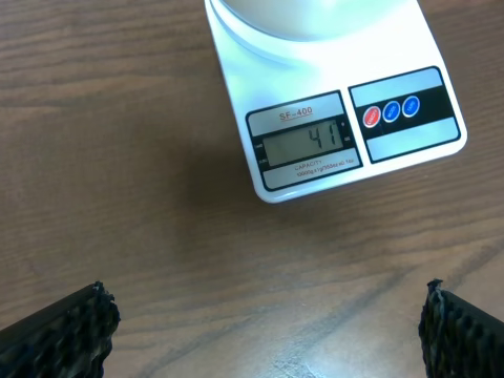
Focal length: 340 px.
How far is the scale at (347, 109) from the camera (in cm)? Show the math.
Physical span ≈ 15.0 cm
Edges: (232, 104), (437, 47)
Apparent span = √((437 - 232)² + (104 - 47)²) = 213 px
Distance = focal length × physical span / apparent span = 340 × 15.0 / 213 = 23.9 cm
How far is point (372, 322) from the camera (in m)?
0.219
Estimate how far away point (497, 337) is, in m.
0.071
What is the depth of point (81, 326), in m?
0.084
